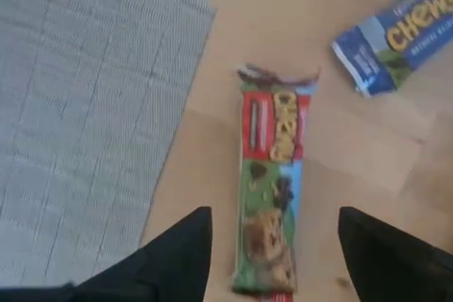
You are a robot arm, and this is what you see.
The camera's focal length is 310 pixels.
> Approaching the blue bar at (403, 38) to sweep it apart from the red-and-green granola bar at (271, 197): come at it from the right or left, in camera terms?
left
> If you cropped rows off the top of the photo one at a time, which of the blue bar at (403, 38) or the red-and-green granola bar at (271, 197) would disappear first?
the blue bar
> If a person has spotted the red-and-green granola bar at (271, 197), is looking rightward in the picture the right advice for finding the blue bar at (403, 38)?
yes
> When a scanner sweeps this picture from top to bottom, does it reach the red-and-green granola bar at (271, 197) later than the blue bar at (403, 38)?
yes
